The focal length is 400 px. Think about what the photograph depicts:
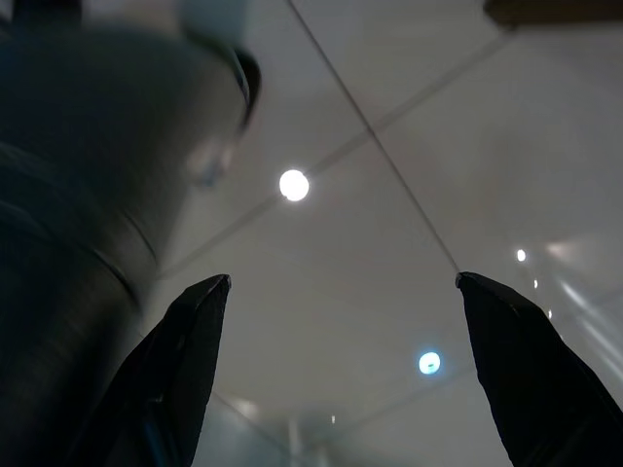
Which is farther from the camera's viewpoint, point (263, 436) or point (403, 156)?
point (263, 436)

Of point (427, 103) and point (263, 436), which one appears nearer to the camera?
point (427, 103)

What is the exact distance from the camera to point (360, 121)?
62.7cm

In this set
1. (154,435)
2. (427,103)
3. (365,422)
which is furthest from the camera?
(365,422)

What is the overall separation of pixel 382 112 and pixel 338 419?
0.69 m

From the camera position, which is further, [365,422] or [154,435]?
[365,422]

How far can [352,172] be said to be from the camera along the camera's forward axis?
0.67 m

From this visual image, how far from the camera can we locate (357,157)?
657 millimetres

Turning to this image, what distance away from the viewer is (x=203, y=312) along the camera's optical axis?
9.0 cm

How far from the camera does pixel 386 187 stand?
68.2cm

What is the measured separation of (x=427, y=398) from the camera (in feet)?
2.89

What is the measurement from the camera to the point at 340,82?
60.0 centimetres

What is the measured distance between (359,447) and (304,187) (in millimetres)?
663

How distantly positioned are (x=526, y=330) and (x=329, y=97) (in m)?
0.57

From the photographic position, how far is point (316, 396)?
2.893 ft

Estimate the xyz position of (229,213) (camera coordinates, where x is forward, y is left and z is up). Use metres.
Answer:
(0.681, 0.142, 0.026)

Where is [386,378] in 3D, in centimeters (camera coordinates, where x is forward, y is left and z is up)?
(86.5, -16.6, -33.1)

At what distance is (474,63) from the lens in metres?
0.59

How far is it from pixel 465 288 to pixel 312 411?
88.4cm

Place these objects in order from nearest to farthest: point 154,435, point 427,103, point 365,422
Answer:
point 154,435, point 427,103, point 365,422

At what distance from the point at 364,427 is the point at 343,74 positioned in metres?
0.77

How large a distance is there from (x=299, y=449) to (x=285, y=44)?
0.88m

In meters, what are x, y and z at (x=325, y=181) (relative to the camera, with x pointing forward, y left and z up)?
(0.672, -0.024, 0.081)
